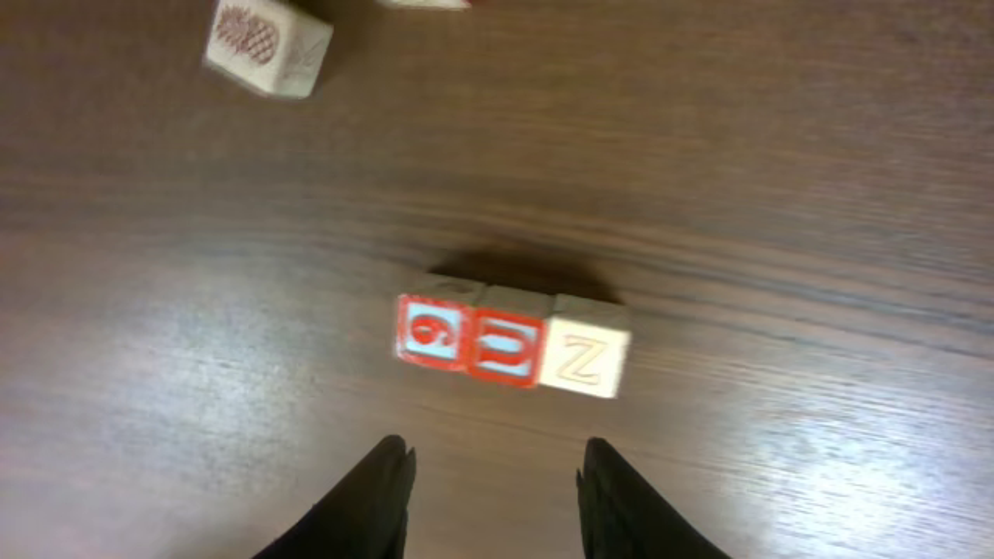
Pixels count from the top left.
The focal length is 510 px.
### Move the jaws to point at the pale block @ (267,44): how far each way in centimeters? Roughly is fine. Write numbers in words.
eight centimetres left, seven centimetres up

